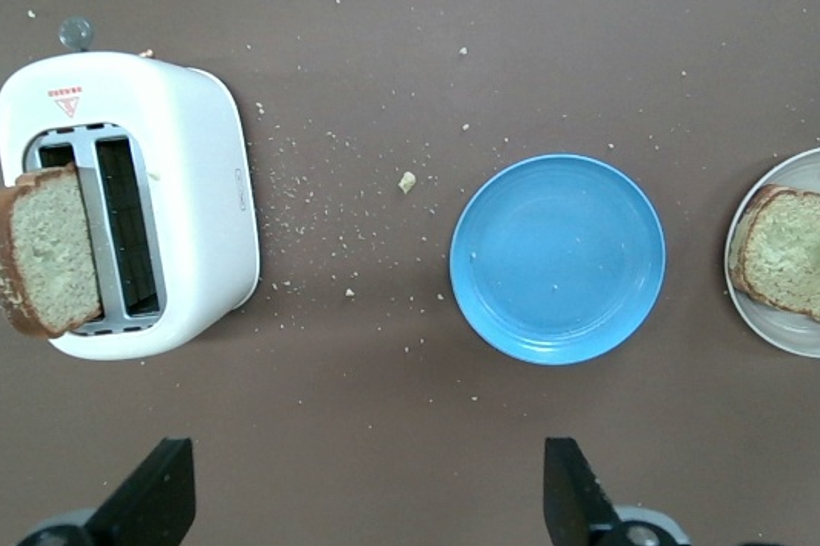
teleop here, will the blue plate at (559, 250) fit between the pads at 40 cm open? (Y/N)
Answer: Y.
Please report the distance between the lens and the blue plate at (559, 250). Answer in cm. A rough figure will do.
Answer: 56
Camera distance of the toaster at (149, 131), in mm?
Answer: 407
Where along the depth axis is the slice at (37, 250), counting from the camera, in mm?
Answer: 371
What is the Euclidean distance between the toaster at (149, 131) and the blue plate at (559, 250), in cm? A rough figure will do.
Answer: 37
